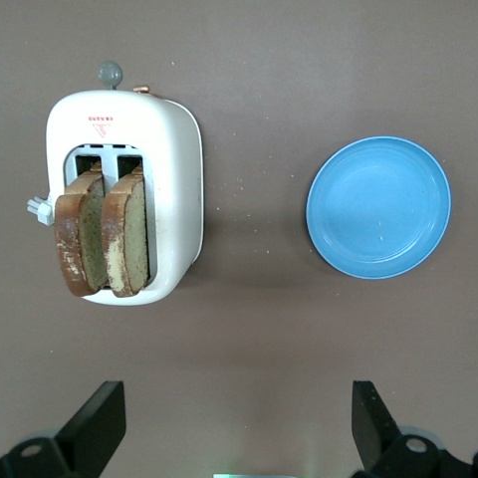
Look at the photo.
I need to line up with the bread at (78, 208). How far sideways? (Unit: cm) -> In the left-right direction, the bread at (78, 208) is displaced from the claw by 14.9 cm left.
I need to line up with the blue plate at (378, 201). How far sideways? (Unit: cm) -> In the left-right direction, the blue plate at (378, 201) is displaced from the claw by 17.2 cm right.
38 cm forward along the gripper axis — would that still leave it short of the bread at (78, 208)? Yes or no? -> no
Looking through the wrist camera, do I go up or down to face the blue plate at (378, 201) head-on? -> Pointing the TCP at the blue plate at (378, 201) means moving it in the image up.
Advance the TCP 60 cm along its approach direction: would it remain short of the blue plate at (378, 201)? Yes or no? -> no
